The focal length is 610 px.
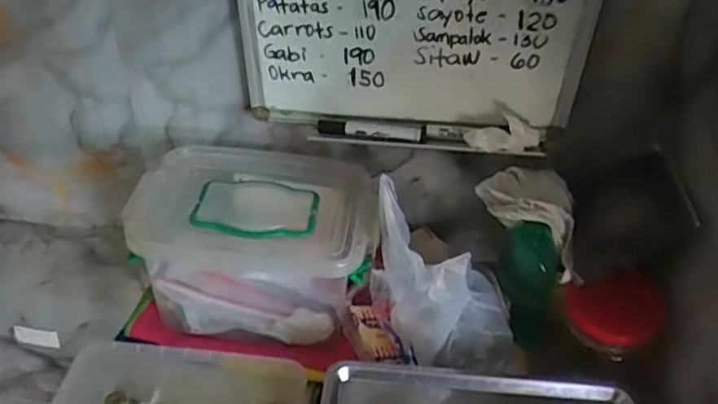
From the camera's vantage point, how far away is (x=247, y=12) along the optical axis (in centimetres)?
71.0

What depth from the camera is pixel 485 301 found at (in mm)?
736

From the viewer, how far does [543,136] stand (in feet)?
2.567

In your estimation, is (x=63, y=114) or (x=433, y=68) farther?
(x=63, y=114)

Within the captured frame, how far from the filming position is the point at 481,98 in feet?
2.500

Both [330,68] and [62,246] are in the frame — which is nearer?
[330,68]

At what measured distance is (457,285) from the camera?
604 millimetres

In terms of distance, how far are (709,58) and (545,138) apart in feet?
0.650

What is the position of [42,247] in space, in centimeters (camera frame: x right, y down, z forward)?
(-53.7, 7.7, 104.3)

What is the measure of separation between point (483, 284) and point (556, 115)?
9.00 inches

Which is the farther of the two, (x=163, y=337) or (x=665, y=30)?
(x=163, y=337)

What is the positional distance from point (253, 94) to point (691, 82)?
20.45 inches

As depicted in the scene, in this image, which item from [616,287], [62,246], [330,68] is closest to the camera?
[616,287]

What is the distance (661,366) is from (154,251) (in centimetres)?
57.2

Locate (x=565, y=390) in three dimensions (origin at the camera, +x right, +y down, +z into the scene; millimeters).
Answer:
(218, 199, 648)

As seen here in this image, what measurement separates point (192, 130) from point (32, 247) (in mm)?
412

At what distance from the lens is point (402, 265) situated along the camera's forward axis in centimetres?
65.9

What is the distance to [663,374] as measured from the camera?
0.639 m

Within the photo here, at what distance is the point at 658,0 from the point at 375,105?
1.129ft

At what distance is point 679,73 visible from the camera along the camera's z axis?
705mm

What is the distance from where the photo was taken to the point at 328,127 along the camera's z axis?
0.787 m

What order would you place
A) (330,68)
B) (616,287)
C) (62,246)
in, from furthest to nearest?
1. (62,246)
2. (330,68)
3. (616,287)

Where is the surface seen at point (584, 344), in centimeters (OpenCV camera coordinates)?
(24.1, 15.2, 65.7)
